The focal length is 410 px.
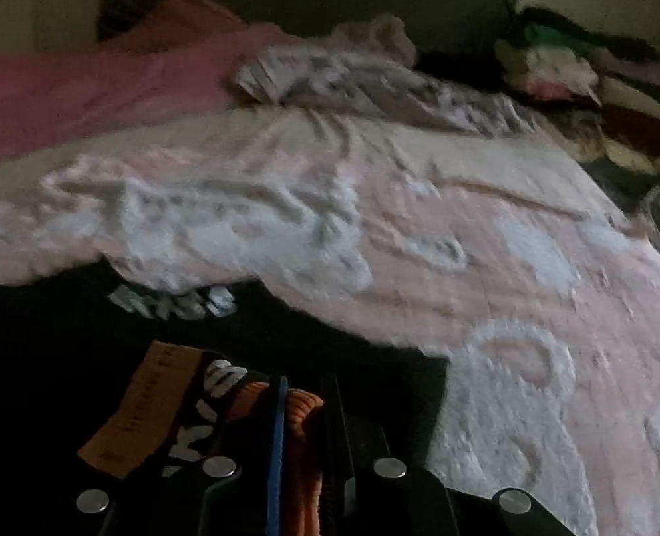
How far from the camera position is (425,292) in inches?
13.31

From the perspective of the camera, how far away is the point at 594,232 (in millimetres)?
488

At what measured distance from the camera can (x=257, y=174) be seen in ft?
1.682

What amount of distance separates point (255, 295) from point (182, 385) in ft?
0.464

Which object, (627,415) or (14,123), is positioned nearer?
(627,415)

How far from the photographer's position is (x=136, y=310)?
0.270 metres

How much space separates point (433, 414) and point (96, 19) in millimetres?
2576

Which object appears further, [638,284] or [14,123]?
[14,123]

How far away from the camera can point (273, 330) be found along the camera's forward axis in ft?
0.874

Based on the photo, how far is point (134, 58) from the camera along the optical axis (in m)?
0.824

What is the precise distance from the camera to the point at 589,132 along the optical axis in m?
1.207

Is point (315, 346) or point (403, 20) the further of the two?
point (403, 20)

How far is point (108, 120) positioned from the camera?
28.41 inches

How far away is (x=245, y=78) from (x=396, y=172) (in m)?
0.492

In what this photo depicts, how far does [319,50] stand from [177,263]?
853 millimetres

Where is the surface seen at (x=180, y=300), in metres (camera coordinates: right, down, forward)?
(-0.106, 0.023, 0.277)

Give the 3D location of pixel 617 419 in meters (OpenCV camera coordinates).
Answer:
(0.211, 0.105, 0.227)

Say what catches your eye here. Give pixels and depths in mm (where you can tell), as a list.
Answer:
- peach label (140, 422)
- pink-and-white blanket (539, 314): 324 mm
